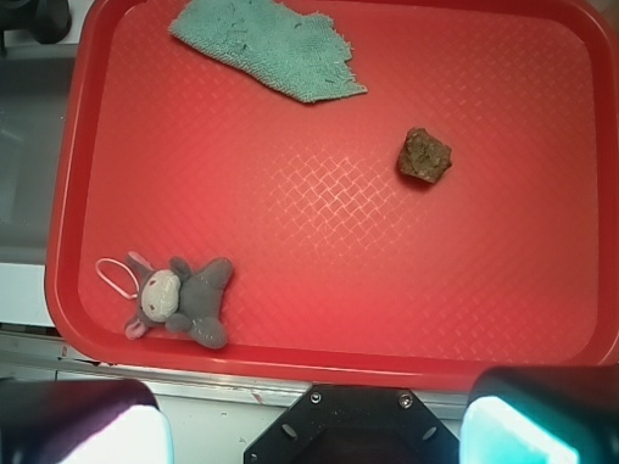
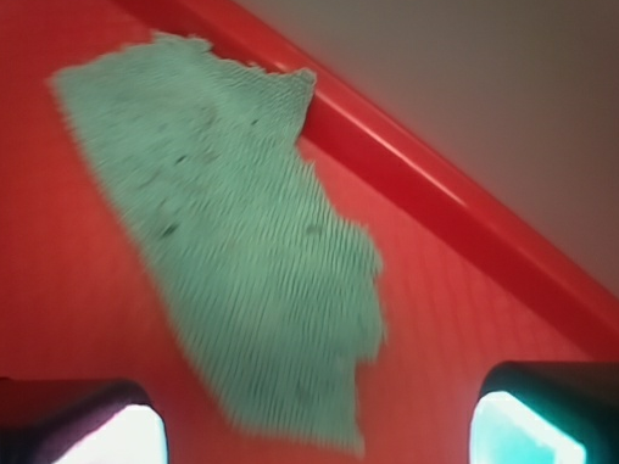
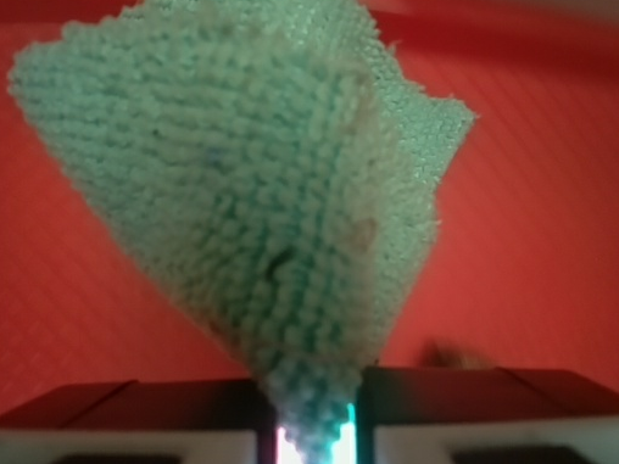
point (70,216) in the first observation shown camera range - 11.4 in.
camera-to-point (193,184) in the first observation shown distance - 11.8 in.
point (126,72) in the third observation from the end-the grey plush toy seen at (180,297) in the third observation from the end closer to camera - The grey plush toy seen at (180,297) in the third observation from the end.
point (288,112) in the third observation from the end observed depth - 12.1 in.
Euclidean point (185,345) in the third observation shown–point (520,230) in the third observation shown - 5.8 in.
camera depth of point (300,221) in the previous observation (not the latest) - 5.7 in.
